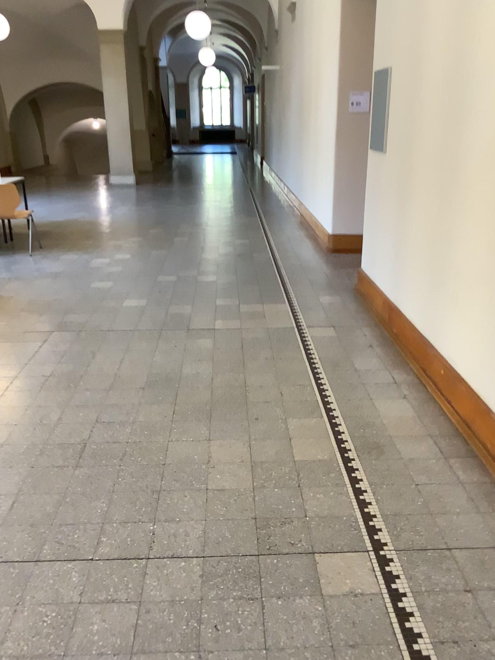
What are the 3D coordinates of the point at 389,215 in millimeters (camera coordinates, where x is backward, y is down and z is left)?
(-4406, -866, -1072)

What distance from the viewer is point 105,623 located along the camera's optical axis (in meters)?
1.87

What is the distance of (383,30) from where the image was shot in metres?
4.39

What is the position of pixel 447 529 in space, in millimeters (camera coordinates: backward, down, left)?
(-2270, 766, -767)

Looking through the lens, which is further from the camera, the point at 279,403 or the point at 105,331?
the point at 105,331

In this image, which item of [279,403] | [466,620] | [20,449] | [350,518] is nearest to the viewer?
[466,620]

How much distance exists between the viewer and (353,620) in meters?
1.88

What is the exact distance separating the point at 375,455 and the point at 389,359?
1.22 metres

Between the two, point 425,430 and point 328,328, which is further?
point 328,328

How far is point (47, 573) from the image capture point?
2.07 m

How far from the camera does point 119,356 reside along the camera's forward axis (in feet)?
12.8

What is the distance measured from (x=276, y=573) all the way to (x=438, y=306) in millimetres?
1935

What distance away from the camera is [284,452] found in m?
2.81

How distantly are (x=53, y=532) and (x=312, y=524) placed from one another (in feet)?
3.29

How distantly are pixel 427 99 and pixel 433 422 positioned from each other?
1.89m

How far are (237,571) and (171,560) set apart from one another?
25 centimetres

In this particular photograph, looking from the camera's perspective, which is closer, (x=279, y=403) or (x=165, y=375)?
(x=279, y=403)

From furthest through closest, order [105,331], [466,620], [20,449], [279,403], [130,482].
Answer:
1. [105,331]
2. [279,403]
3. [20,449]
4. [130,482]
5. [466,620]

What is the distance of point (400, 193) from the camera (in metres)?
4.12

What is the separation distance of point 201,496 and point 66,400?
1206 mm

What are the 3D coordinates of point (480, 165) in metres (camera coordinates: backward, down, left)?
(-2.75, -0.78, -1.10)

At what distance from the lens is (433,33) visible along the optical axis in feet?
10.9

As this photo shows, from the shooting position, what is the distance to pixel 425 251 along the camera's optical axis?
3.60 m
